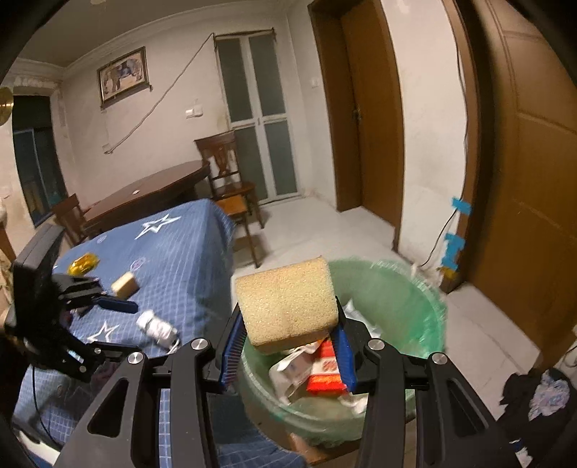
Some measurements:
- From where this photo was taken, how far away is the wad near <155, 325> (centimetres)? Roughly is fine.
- Roughly 22 centimetres
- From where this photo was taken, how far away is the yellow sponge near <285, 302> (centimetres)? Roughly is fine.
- Roughly 9 centimetres
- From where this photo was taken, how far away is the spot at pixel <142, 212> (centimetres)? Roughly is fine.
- Roughly 102 centimetres
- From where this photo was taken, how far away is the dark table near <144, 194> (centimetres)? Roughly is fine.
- Roughly 100 centimetres
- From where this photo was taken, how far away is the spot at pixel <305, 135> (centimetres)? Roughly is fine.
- Roughly 218 centimetres
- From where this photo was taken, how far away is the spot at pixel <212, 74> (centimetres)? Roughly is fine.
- Roughly 159 centimetres
